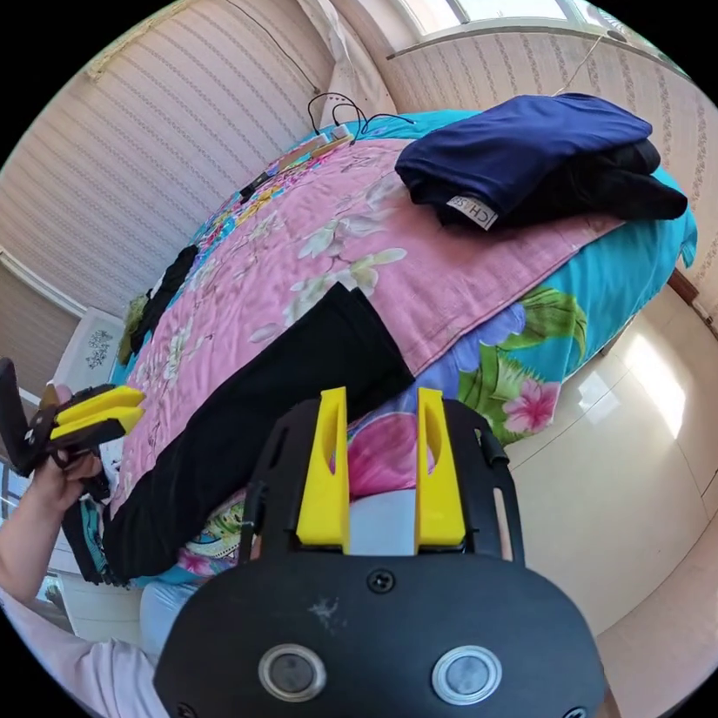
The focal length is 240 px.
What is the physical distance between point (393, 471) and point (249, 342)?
0.734 ft

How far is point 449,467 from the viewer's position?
7.0 centimetres

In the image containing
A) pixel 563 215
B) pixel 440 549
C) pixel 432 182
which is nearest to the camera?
pixel 440 549

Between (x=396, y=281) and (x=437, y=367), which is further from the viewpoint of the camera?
(x=396, y=281)

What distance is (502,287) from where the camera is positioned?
15.8 cm

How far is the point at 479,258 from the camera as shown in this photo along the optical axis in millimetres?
174

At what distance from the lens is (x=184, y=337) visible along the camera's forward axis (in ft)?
1.554

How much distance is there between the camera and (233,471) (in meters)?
0.213

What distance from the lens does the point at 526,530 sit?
0.392 meters

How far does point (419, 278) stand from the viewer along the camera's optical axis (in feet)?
0.642

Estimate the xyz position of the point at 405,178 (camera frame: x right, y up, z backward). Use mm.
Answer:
(45, 195, -223)

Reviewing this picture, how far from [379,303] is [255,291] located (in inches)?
9.11

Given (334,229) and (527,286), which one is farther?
(334,229)

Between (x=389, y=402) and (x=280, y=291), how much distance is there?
0.713ft

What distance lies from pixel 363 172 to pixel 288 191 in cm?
26.5

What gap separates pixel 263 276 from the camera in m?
0.361

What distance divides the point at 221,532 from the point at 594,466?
0.765 metres

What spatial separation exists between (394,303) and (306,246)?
0.204m

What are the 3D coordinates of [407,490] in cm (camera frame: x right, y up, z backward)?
(3.7, -10.2, -17.0)

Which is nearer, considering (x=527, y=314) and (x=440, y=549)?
(x=440, y=549)

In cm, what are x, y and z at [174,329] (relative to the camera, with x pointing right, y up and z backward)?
(-48.8, 9.1, -55.1)

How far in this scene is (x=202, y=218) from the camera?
4.291 feet

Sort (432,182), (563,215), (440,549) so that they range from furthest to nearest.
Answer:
(432,182) → (563,215) → (440,549)
